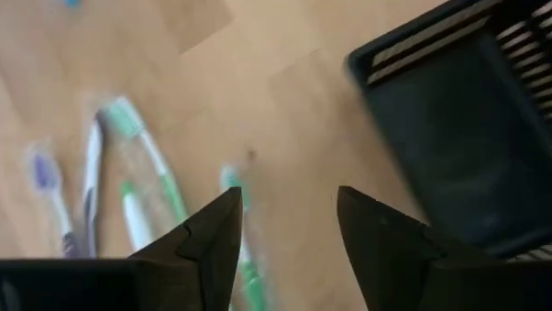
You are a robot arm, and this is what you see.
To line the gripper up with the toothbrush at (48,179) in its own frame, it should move 17.4 centimeters to the left and 4.7 centimeters down.
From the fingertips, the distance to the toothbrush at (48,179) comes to 20.9 centimeters.
